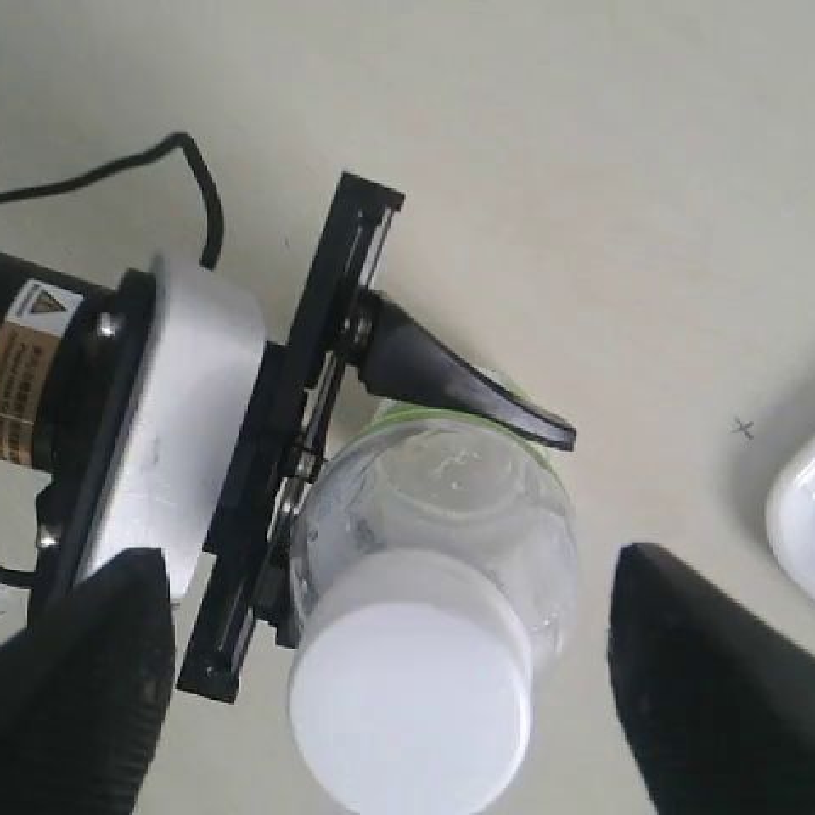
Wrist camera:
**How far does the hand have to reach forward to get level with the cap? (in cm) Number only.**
0.8

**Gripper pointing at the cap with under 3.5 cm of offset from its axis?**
Yes.

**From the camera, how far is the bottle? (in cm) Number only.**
15.2

